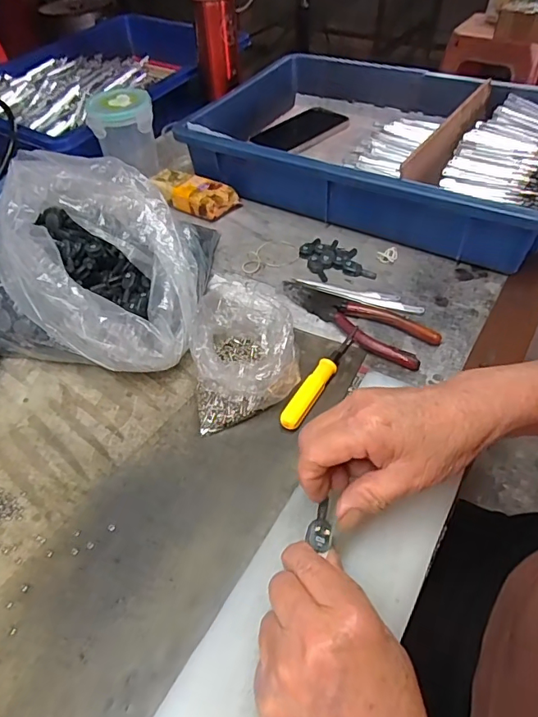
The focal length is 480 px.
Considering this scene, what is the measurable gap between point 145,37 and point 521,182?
71.1cm

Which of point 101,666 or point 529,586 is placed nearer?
point 101,666

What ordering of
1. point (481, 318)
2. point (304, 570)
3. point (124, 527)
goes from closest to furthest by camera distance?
point (304, 570), point (124, 527), point (481, 318)

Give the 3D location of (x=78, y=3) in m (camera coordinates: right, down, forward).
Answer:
(-0.769, -1.429, 1.881)

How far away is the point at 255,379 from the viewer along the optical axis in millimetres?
356

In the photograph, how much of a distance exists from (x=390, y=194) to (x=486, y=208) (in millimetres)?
87

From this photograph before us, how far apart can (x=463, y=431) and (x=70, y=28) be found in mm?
2369

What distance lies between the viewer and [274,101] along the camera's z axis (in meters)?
0.71

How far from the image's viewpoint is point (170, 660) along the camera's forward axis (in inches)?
10.59

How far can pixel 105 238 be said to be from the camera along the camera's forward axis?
1.488 ft

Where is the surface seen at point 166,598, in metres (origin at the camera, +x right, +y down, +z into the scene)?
(-0.064, 0.148, 0.293)

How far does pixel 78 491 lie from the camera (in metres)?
0.34

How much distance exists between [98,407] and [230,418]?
0.11m

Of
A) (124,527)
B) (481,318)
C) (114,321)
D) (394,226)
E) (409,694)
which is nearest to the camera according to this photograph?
(409,694)

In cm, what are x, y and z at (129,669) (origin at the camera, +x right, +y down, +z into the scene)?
(-8.0, 17.7, 26.8)

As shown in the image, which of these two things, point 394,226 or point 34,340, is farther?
point 394,226

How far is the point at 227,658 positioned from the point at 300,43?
274.5 cm

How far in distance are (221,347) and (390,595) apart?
0.750ft

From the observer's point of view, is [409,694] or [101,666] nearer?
[409,694]

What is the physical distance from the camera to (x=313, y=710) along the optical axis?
0.701 ft

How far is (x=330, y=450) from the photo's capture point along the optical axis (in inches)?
10.59

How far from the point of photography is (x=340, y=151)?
0.65 meters

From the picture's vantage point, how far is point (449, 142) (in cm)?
51.5
